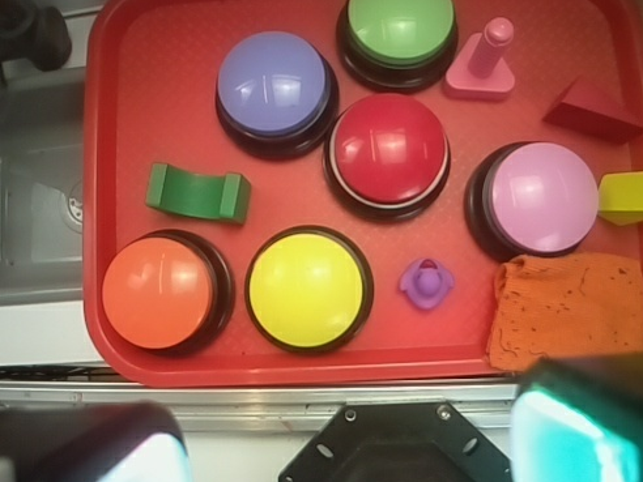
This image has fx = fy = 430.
After rotating the image 180 degrees, would the yellow button at column 307, row 285 be shown lower than the green arch block at column 197, row 192?
No
After a quarter turn clockwise of the image, which of the green arch block at column 197, row 192 or the yellow button at column 307, row 285 lies closer to the left edge?
The yellow button
Is the red tray at column 127, row 111's pixel x-coordinate greater than half the image width?
No
